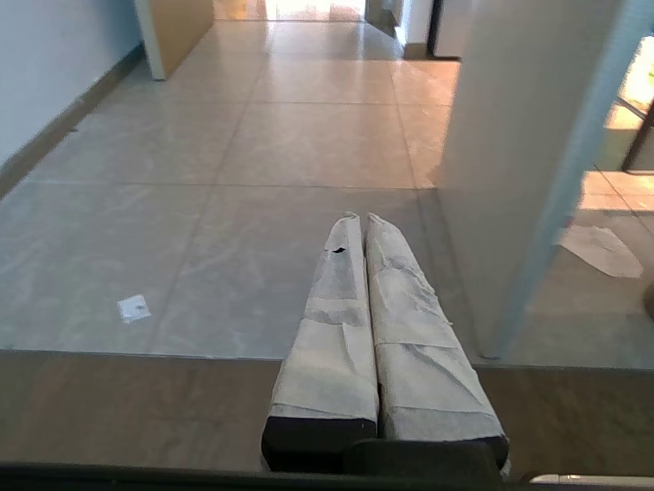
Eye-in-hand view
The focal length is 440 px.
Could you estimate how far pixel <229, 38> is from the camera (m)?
2.476
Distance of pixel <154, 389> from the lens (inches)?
32.4
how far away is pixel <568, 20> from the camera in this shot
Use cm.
58.4
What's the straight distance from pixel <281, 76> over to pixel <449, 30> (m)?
0.840
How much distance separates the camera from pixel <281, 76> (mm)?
2045
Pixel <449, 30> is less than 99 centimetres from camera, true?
No.
